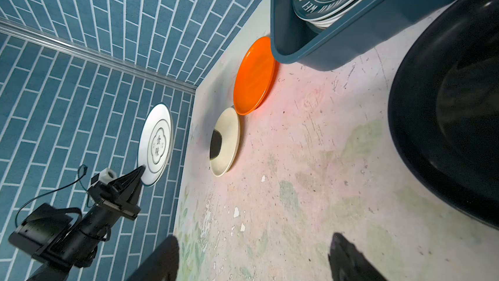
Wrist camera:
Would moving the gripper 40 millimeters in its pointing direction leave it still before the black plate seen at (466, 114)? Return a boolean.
True
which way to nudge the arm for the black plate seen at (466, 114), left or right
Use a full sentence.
In this image, the black plate seen at (466, 114) sits on the gripper's right.
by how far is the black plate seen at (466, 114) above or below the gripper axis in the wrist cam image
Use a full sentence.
In the wrist camera image, the vertical offset of the black plate seen at (466, 114) from the gripper's pointing line is 38 millimeters up.
